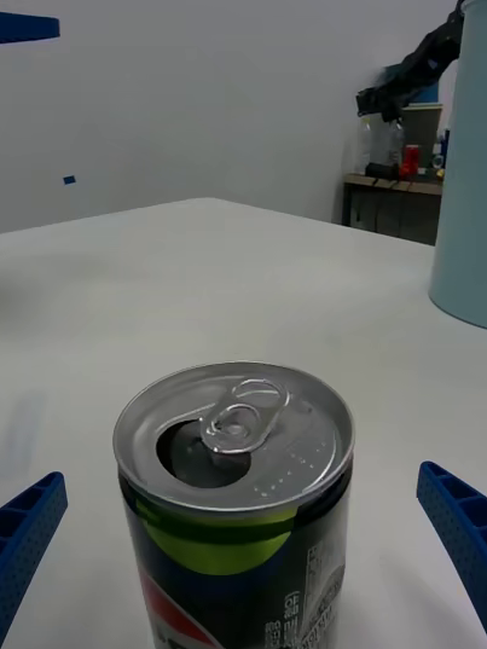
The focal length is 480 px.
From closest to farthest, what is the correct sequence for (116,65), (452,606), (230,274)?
(452,606)
(230,274)
(116,65)

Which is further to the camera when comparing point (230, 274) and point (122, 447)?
point (230, 274)

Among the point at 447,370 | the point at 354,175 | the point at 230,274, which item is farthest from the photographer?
the point at 354,175

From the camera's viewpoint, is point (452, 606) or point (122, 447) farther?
point (452, 606)

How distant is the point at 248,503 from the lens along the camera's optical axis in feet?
0.274

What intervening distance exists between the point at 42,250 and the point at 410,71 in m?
0.665

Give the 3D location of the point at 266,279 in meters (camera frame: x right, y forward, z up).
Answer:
(0.023, 0.488, 0.045)

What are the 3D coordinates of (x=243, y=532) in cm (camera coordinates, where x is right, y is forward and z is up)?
(0.0, 8.3, -3.7)

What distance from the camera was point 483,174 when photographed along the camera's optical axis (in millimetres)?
339

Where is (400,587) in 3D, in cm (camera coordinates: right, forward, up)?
(5.9, 17.4, -9.9)

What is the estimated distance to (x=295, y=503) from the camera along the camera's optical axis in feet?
0.276

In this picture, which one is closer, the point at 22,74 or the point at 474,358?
the point at 474,358

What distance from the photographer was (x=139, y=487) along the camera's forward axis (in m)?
0.088

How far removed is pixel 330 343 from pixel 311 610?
0.866ft

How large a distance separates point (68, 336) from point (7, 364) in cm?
5.4

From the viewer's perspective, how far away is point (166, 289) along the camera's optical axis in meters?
0.472

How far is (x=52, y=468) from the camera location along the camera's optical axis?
24.1cm

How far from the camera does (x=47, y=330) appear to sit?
394 millimetres

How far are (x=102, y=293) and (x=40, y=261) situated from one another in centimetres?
15.3

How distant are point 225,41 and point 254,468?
157.8 centimetres

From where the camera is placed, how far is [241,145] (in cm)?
155.9

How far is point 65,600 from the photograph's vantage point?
0.173 metres

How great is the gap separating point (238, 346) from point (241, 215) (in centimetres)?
43.7
